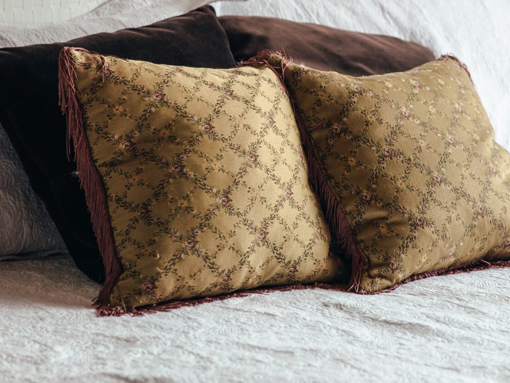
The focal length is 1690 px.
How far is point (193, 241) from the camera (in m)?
2.076
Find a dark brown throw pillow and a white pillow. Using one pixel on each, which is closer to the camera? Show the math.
Dark brown throw pillow: at (48, 124), depth ≈ 219.0 cm
White pillow: at (476, 37), depth ≈ 282.1 cm
Compare the depths: 219.0 < 282.1
Closer to the camera: dark brown throw pillow
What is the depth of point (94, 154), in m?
2.105
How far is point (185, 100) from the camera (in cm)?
213.6
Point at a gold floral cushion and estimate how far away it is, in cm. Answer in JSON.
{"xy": [415, 172], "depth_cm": 218.9}
